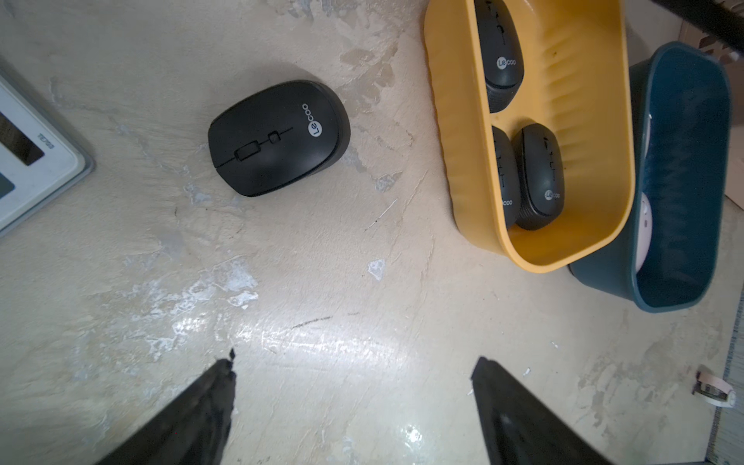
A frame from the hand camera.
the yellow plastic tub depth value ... 10 inches
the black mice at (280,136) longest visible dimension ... 4 inches
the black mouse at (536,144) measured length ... 4 inches
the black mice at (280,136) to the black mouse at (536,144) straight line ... 9 inches
